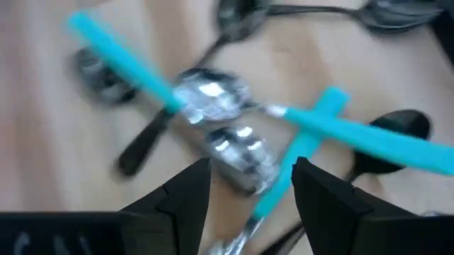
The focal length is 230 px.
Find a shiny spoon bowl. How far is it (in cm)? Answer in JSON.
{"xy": [237, 150], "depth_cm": 15.9}
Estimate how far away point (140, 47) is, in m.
0.187
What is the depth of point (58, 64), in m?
0.185
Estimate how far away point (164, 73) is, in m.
0.183
